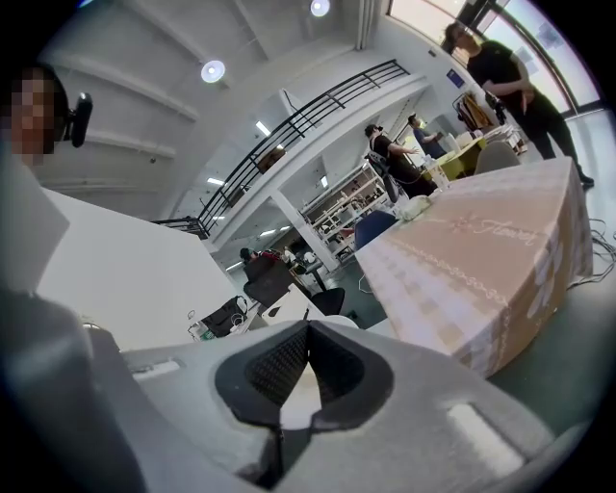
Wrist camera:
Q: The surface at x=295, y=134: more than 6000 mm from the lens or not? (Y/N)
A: N
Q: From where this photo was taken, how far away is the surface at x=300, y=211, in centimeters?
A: 331.8 cm
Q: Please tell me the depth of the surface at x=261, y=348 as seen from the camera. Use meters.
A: 0.062 m
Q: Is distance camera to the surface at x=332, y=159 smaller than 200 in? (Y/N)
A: Y
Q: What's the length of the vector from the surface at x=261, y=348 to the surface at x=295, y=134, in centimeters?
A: 409.9 cm
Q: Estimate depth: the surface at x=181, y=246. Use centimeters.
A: 141.8 cm
